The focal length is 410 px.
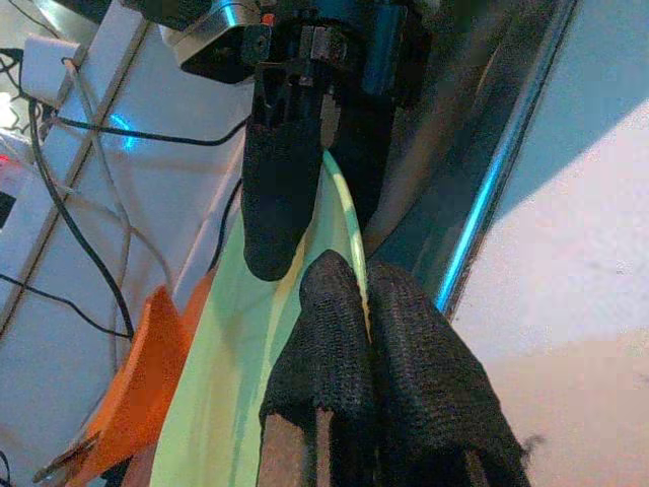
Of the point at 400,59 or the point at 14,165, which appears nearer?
the point at 400,59

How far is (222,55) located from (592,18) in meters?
0.135

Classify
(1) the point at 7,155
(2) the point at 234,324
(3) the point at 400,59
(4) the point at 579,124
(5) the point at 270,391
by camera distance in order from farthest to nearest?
(1) the point at 7,155, (2) the point at 234,324, (3) the point at 400,59, (4) the point at 579,124, (5) the point at 270,391

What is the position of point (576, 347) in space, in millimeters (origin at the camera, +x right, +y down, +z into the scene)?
(47, 20, 77)

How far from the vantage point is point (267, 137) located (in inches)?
5.59

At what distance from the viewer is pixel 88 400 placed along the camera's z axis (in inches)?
20.25

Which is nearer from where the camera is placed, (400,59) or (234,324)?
(400,59)

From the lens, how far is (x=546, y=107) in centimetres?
11.3

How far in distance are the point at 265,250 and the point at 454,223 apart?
79 millimetres

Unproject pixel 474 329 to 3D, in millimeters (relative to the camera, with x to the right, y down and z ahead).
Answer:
(35, 20, 99)

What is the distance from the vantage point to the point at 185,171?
1.746 feet

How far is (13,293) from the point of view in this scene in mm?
471

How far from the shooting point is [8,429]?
492 mm

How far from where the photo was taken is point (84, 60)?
1.560 ft

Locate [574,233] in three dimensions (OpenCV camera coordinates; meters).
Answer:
(0.055, -0.002, 0.091)

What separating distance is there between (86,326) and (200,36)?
1.487ft

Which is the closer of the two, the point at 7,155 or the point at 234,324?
the point at 234,324

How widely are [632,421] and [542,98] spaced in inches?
3.39

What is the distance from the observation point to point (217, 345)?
24.5 cm

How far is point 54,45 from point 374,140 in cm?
47.3

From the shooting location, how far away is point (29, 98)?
46.7cm

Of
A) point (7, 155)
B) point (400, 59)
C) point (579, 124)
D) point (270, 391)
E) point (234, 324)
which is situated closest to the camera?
point (270, 391)

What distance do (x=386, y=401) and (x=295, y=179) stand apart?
3.95 inches
